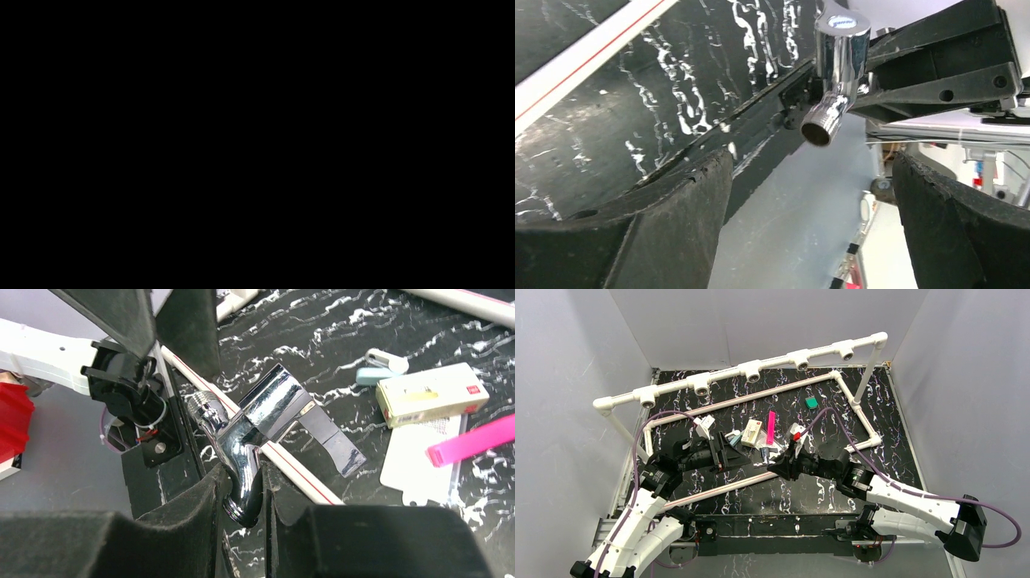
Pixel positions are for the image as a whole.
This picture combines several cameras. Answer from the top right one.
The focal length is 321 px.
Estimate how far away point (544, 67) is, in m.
0.242
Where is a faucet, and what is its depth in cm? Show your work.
Location: (841, 67)
Endpoints: (828, 144), (843, 8)
Span in the image = √((843 − 828)² + (144 − 8)²) = 137 px
Actual span ≈ 7.4 cm
Depth = focal length × actual span / span in the image = 321 × 7.4 / 137 = 17.3 cm
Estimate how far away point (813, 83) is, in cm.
60.0
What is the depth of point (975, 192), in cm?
8.9
